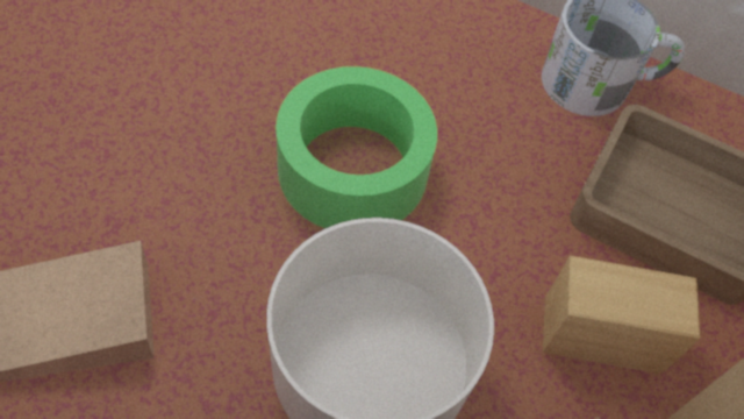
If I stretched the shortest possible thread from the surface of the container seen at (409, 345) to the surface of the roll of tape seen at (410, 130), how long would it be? 2.9 cm.
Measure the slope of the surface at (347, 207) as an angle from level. 90 degrees.
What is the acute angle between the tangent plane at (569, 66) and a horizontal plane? 89 degrees.
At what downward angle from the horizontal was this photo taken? 58 degrees.
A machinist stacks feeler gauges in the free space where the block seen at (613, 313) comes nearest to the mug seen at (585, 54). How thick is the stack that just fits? 16.1 cm.
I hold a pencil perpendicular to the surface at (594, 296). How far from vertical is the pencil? 0 degrees.
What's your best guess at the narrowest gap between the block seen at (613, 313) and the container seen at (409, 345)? 4.7 cm.
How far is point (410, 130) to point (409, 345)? 14.5 cm.
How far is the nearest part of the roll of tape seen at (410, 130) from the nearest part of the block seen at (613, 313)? 10.7 cm.
